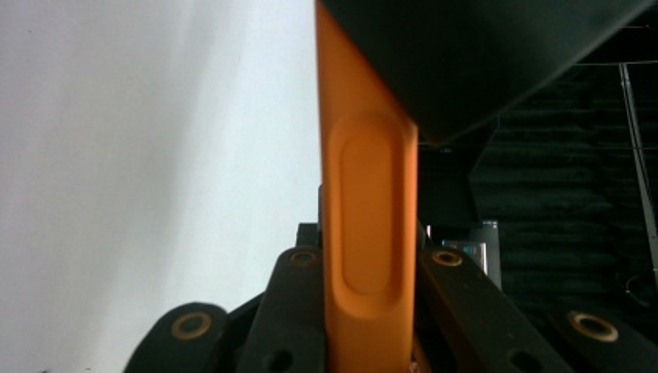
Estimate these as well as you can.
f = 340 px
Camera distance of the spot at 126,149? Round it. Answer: Roughly 15 centimeters
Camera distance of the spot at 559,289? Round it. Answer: Roughly 202 centimeters
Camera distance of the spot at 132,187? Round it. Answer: Roughly 15 centimeters
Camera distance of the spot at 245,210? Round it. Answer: Roughly 26 centimeters
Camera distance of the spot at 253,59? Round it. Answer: Roughly 26 centimeters
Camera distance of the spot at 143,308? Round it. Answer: Roughly 16 centimeters
